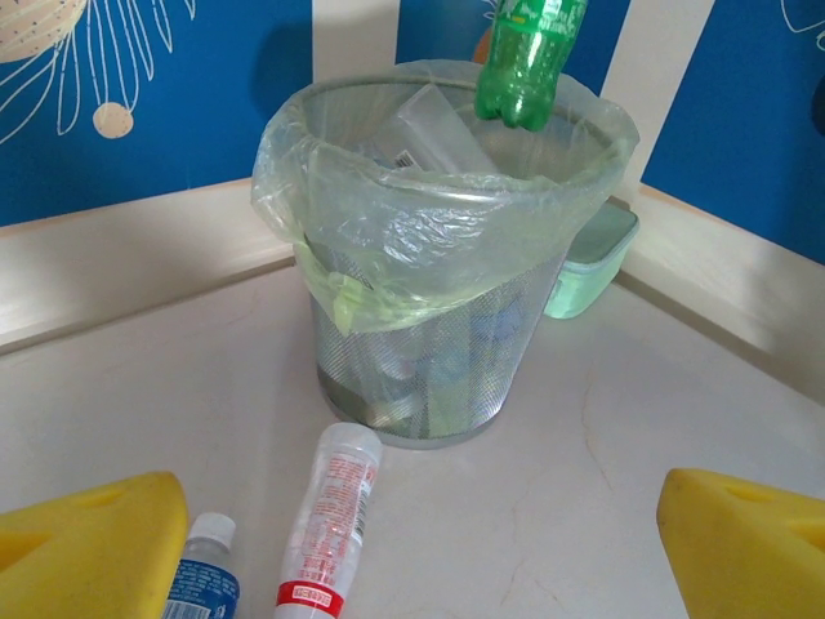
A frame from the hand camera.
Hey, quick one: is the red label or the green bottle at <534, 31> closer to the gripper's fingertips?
The red label.
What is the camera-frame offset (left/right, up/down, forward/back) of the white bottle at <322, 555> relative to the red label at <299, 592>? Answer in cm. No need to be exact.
Right: 1 cm, up: 2 cm, forward: 2 cm.
